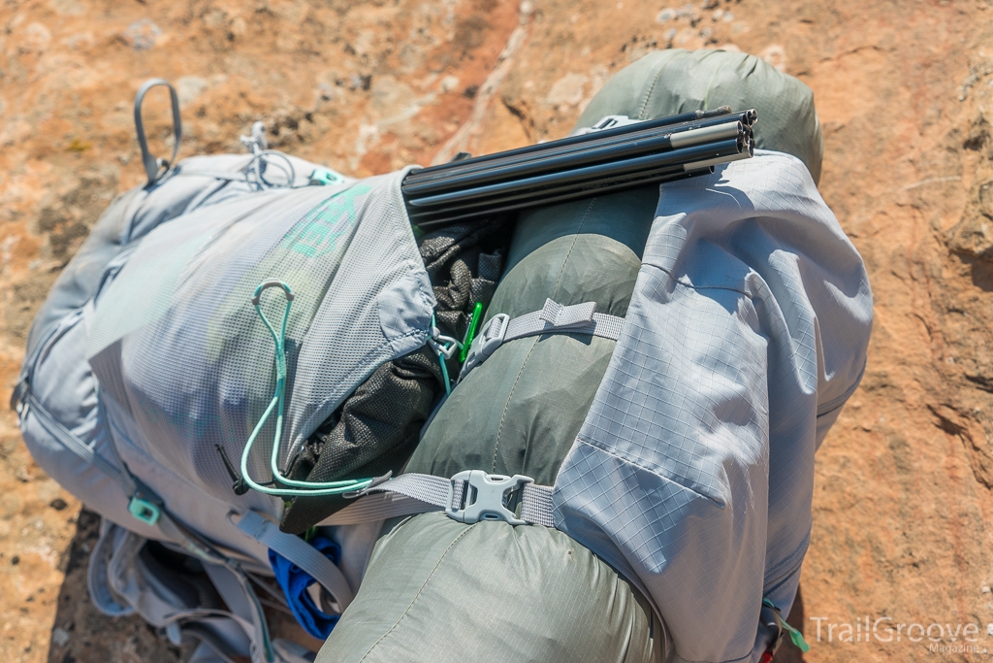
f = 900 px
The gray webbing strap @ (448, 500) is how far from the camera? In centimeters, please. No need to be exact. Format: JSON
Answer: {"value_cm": 48}
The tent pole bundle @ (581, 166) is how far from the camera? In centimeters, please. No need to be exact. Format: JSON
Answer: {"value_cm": 52}
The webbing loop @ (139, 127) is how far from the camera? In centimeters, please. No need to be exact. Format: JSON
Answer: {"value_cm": 73}
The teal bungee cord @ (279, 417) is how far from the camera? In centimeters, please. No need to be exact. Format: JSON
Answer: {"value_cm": 52}
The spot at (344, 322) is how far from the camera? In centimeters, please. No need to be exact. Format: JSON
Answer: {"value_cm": 53}
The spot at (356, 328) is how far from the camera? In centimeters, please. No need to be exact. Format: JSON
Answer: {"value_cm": 52}
